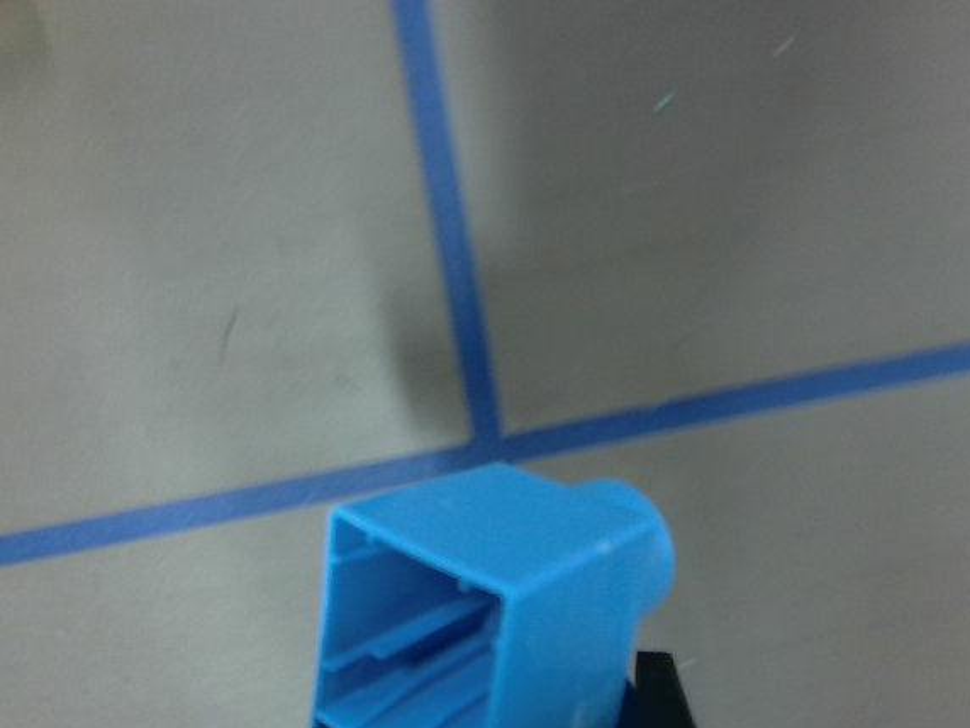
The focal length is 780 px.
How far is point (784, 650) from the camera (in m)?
0.261
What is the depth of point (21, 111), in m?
0.223
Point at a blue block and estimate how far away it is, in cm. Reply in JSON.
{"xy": [518, 713], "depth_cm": 12.0}
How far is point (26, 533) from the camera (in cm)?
24.3
